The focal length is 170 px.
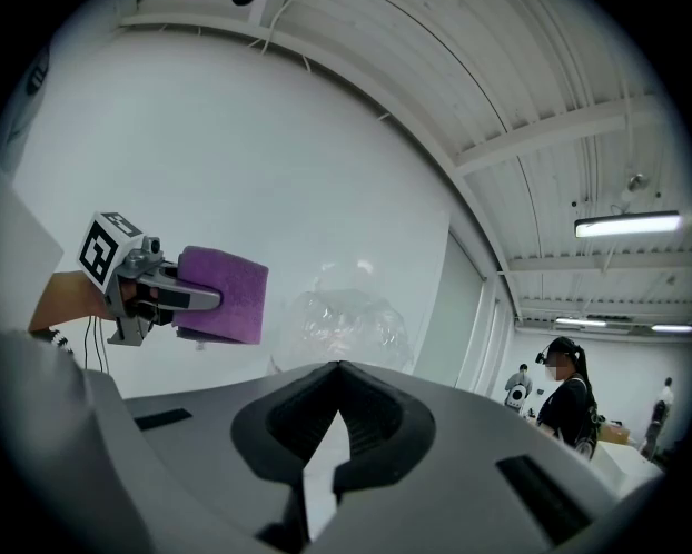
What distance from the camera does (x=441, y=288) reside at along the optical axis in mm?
1438

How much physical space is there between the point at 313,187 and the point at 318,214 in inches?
5.36

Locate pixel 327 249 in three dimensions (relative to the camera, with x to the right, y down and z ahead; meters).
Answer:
(-0.084, -0.124, 0.755)

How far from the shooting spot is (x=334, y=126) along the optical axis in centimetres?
78.9

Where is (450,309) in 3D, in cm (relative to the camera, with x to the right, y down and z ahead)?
(105.2, 33.3, 152.7)

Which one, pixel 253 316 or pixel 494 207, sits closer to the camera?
pixel 253 316

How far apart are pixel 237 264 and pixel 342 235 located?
0.64m

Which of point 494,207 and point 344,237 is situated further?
point 494,207

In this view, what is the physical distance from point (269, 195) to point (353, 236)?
430mm

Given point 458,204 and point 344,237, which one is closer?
point 344,237

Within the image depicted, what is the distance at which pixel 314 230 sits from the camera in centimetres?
72.6

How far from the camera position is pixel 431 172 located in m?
1.22

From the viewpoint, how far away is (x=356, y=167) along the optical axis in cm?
84.8

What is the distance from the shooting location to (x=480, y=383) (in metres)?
2.07

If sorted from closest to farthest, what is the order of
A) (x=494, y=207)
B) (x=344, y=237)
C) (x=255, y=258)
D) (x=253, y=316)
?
(x=253, y=316) → (x=255, y=258) → (x=344, y=237) → (x=494, y=207)

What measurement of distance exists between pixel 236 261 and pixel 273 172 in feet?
2.14

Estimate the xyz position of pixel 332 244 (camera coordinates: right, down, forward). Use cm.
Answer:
(-6.4, -15.2, 76.6)

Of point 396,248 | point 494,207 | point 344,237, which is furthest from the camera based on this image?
point 494,207

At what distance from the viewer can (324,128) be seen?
758 mm

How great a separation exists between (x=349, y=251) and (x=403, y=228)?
0.43 meters

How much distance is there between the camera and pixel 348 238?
810mm

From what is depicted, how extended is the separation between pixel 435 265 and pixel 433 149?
2.928 feet

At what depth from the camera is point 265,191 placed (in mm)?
624
